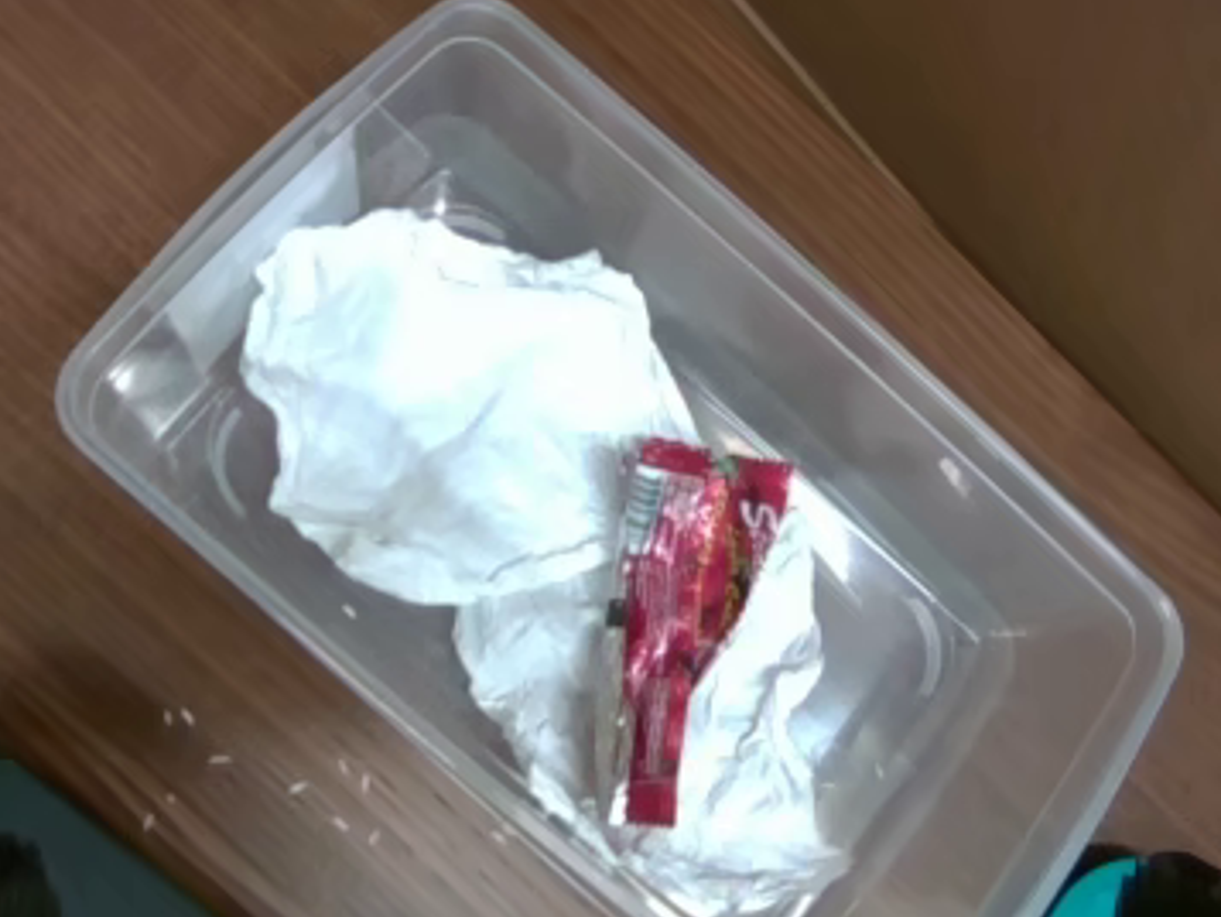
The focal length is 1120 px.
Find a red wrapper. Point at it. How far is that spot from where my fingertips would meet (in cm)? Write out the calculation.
Where the fingertips would meet: at (581, 896), depth ≈ 9.5 cm
Red wrapper: at (706, 501), depth ≈ 40.1 cm
Forward = object depth - fingertip depth = 40.1 - 9.5 = 30.6 cm
Right of the fingertips ≈ 4.2 cm
Down from the fingertips ≈ -3.4 cm
Total distance = √(forward² + right² + down²) = √(30.6² + 4.2² + (-3.4)²) = 31.1 cm
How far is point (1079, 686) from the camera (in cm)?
38.7
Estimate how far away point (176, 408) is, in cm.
38.6
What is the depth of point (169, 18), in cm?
42.8
